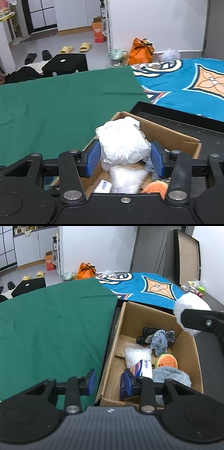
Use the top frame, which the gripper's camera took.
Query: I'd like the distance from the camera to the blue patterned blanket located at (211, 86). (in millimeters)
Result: 516 mm
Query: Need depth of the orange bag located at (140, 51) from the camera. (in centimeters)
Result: 138.8 cm
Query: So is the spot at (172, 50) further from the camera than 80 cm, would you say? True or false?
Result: true
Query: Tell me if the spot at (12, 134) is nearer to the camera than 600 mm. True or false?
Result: true
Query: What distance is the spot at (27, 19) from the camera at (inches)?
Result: 108.6 in
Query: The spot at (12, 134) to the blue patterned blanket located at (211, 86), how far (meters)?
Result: 0.639 m
